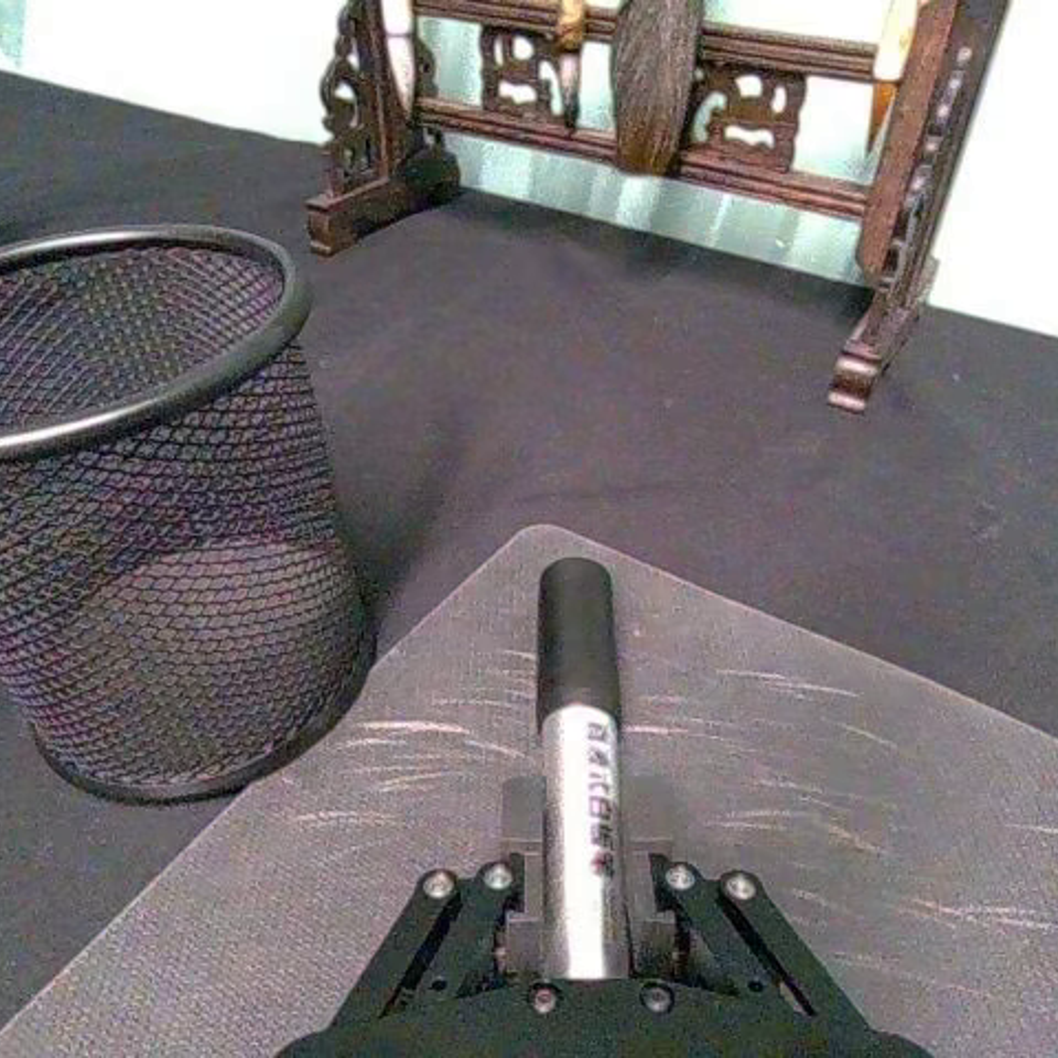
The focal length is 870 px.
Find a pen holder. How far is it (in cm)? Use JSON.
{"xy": [87, 519], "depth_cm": 14.0}
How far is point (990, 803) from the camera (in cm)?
18.6
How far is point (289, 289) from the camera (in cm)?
16.1
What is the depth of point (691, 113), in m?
0.33
